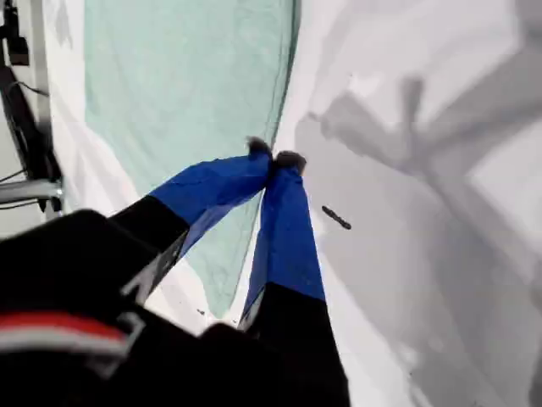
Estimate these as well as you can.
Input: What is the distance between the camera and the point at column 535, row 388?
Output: 140 mm
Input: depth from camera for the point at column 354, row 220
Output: 184 mm
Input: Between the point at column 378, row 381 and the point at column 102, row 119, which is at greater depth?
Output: the point at column 102, row 119
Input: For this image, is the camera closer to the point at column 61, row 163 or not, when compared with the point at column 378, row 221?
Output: no
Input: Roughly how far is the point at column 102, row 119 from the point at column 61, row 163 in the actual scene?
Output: 188 mm
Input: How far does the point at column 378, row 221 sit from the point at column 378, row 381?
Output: 77 mm
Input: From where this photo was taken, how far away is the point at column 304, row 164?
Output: 201 mm
